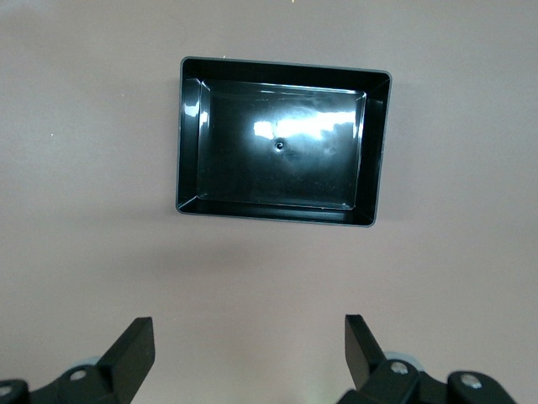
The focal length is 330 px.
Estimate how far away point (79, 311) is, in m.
0.65
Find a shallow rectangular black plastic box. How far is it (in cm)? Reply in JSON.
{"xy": [281, 140], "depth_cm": 59.9}
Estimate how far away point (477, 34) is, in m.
0.56
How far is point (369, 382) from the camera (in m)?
0.10
